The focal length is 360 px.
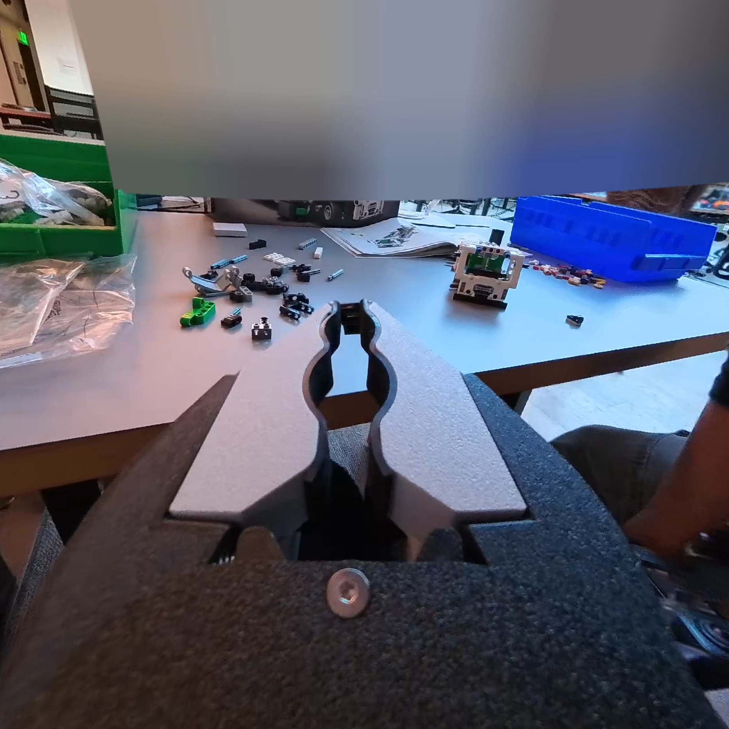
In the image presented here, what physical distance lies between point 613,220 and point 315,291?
0.545 m

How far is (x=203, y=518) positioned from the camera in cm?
6.4

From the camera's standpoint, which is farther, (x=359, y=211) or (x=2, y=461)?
(x=359, y=211)

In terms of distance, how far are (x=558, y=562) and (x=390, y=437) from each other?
0.036 metres

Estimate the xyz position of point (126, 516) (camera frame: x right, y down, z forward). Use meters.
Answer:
(-0.042, 0.026, 0.064)

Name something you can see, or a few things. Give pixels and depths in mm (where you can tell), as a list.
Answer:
- green beam [197,312]: 301 mm
- blue bin [612,236]: 616 mm
- open instruction booklet [385,241]: 623 mm
- dark box [302,209]
- green bin [24,236]: 304 mm
- grey table [434,329]: 360 mm

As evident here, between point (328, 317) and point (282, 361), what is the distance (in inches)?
1.14

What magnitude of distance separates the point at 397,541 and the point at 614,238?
65.4 centimetres

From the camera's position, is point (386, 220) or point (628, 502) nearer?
point (628, 502)

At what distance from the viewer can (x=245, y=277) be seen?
0.392 metres

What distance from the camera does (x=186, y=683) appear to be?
0.044 m

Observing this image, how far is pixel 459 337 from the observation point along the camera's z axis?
1.156 feet

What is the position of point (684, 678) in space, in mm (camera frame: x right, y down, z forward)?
(40, 39, 49)

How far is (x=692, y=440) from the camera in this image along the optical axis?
29.1 cm

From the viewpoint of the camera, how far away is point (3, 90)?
4.303 metres

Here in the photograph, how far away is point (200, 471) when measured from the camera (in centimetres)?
7.1

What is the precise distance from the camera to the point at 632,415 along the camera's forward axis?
1.620 metres

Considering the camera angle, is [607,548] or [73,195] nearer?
[607,548]
